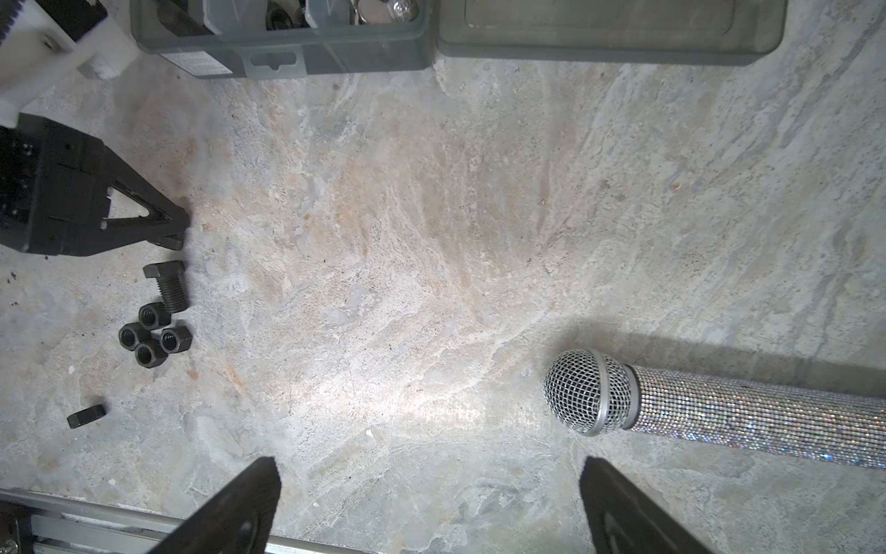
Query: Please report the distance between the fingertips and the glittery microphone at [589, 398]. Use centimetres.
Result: Close to 13.0 cm.
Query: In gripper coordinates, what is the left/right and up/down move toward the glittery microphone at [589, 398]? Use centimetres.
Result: The gripper should go 9.6 cm right and 4.4 cm down.
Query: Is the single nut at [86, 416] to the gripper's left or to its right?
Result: Left, judging by the image.
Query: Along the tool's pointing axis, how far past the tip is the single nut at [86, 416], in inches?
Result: Roughly 6.0 in.
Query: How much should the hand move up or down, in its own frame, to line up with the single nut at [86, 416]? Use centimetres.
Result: In the gripper frame, the vertical correction needed to align with the single nut at [86, 416] is 13.2 cm down.
